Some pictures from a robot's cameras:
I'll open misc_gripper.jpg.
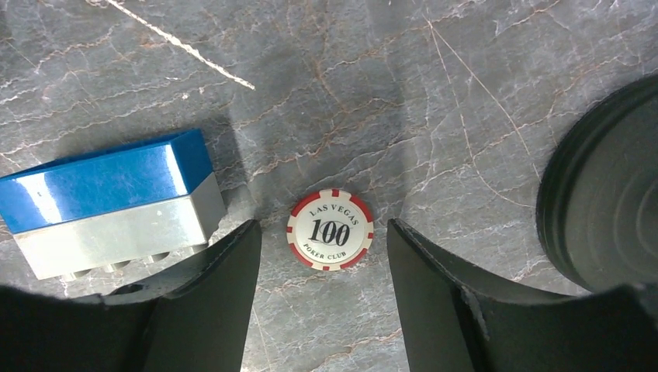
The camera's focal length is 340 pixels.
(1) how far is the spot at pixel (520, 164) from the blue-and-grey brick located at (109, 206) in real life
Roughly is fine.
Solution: 7 in or so.
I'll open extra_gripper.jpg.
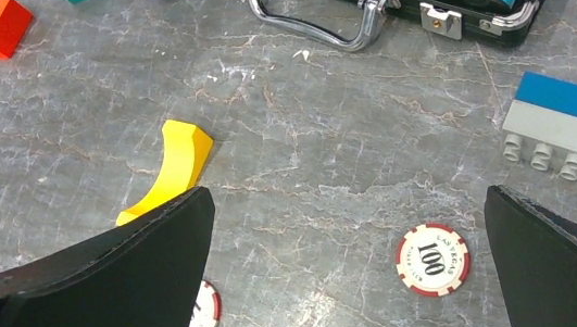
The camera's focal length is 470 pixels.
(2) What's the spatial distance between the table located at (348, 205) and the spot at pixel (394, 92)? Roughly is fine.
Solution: Approximately 3 in.
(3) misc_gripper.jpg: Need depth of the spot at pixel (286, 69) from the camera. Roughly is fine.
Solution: 5 in, roughly.
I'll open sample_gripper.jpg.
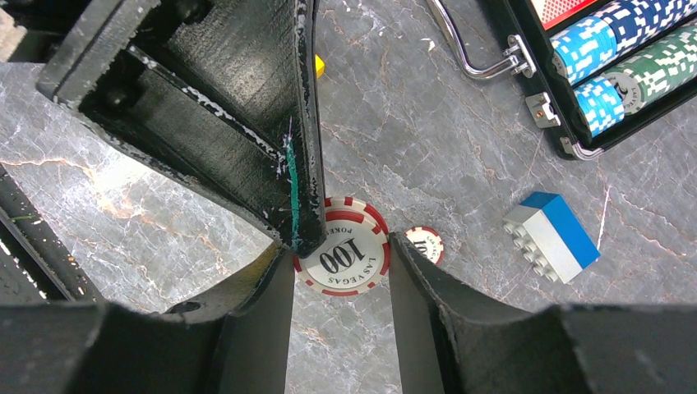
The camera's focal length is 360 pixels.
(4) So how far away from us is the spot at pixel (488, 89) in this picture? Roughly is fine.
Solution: That's 12 in.
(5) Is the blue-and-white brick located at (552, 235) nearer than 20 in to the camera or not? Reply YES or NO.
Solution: YES
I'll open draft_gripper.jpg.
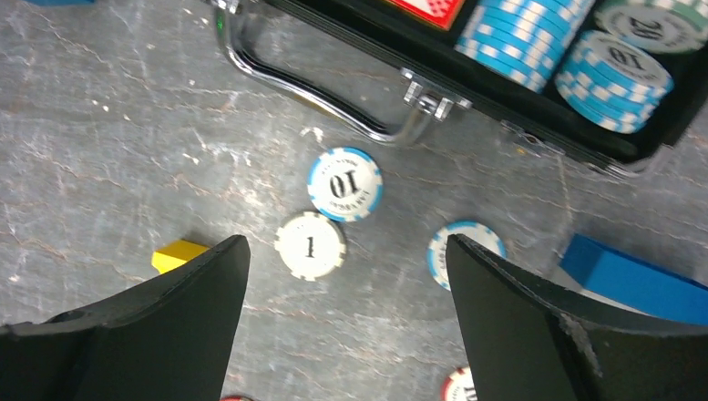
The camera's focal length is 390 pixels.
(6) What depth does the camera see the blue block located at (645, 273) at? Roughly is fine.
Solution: Approximately 7 in.
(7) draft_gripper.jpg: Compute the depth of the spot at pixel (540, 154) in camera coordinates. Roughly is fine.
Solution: Roughly 8 in from the viewpoint.
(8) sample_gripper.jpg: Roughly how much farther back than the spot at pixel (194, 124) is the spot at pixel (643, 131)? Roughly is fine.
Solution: 8 in, approximately.
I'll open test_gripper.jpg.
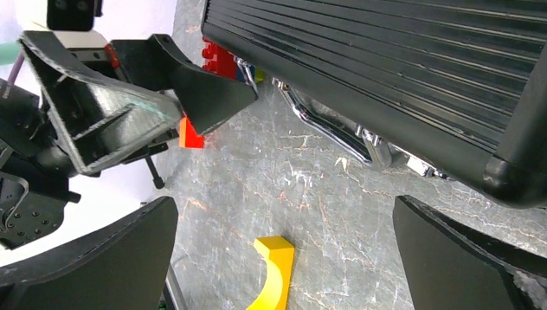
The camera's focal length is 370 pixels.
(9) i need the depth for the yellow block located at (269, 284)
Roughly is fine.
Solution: 13 in, roughly.
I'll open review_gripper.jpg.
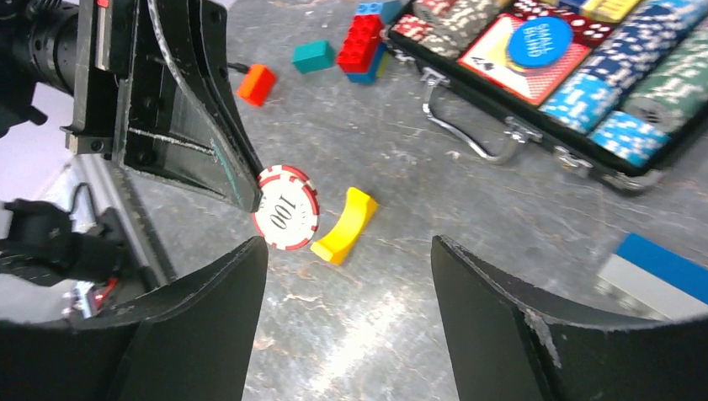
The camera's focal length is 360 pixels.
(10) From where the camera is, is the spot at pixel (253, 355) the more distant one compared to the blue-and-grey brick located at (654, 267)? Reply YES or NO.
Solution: YES
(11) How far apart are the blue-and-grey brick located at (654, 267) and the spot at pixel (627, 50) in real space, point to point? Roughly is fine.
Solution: About 6 in.
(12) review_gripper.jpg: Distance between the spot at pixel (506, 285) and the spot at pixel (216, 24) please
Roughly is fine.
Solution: Somewhere around 8 in.
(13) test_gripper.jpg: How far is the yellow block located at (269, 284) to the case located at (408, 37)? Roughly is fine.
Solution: roughly 10 in
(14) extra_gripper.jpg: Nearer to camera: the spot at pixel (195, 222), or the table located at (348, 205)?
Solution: The nearer one is the spot at pixel (195, 222).
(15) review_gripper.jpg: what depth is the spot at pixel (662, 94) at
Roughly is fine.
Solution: The depth is 10 in.
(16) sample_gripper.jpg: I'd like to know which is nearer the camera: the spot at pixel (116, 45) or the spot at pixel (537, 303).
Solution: Should be the spot at pixel (116, 45).
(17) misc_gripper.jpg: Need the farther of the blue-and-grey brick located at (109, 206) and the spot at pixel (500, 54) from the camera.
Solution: The spot at pixel (500, 54) is farther.
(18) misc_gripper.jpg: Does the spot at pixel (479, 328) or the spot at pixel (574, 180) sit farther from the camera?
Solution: Looks like the spot at pixel (574, 180).
